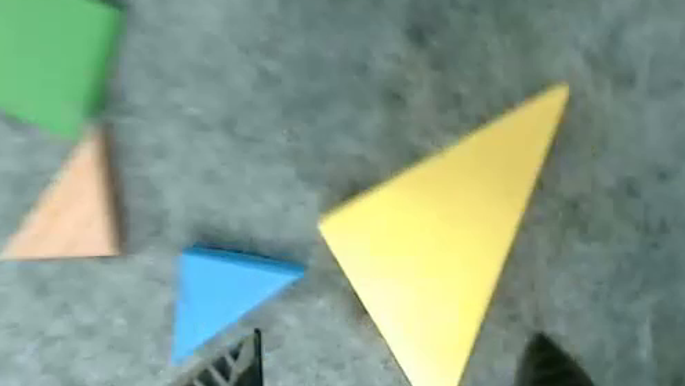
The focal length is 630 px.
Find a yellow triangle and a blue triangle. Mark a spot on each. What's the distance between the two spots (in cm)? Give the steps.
Yellow triangle: pixel (452, 237), depth ≈ 15.7 cm
Blue triangle: pixel (223, 296), depth ≈ 16.4 cm
Difference in the image plane ≈ 6.0 cm
Depth difference = 16.4 - 15.7 = 0.7 cm
Total distance = sqrt(difference in the image plane^2 + depth difference^2) = sqrt(6.0^2 + 0.7^2) = 6.0 cm
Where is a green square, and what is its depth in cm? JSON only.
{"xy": [35, 43], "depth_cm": 14.7}
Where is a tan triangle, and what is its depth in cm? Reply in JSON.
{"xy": [72, 210], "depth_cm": 15.9}
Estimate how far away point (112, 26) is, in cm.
14.7
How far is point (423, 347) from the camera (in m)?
0.166
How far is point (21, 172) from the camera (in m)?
0.168
